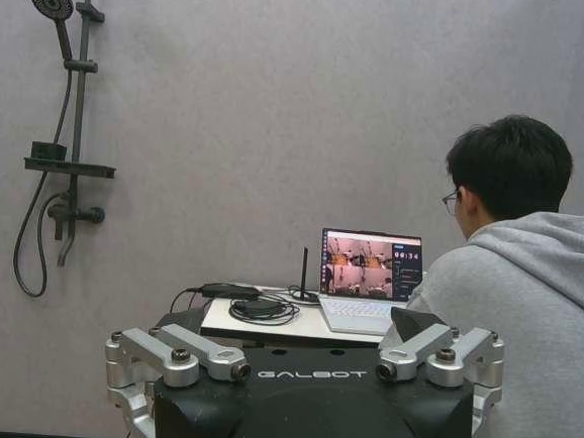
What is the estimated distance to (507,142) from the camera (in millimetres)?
683

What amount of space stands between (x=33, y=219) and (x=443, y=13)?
174.2 centimetres

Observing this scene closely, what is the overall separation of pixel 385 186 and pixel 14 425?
173.7 centimetres

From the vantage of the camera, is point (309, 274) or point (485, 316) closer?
point (485, 316)

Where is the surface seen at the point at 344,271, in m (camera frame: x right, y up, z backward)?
(0.174, -0.178, -1.330)

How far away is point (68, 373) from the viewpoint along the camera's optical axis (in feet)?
4.946

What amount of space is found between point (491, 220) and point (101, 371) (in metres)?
1.447

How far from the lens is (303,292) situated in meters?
1.281

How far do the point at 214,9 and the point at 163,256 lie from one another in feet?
3.119

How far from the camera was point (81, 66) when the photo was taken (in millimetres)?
1372

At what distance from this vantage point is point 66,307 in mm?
1491

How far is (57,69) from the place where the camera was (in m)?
1.437

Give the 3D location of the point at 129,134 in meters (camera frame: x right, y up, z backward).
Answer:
(-0.611, 0.318, -1.470)

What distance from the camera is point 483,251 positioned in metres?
0.604

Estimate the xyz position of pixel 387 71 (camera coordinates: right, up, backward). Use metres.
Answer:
(0.363, 0.564, -1.520)

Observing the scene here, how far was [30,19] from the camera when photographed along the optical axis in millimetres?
1420

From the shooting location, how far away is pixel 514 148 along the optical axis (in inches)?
26.56

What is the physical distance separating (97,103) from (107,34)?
0.837ft

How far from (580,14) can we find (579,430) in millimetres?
1673

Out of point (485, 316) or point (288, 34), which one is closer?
point (485, 316)
